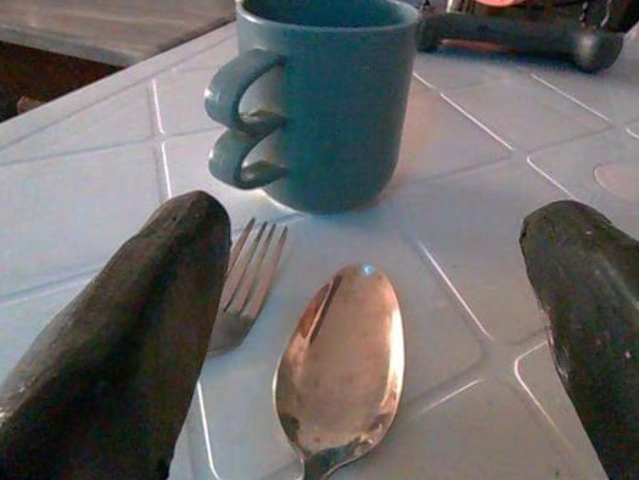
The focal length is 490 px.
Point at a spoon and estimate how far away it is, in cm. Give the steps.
Location: (342, 368)
Edges: (275, 377), (403, 377)
Apparent span = 403 - 275 = 128 px
Actual span ≈ 4.1 cm
Depth = focal length · actual span / apparent span = 490 · 4.1 / 128 = 15.7 cm
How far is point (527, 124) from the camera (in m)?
0.345
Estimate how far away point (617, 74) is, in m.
0.454
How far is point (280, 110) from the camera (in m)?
0.199
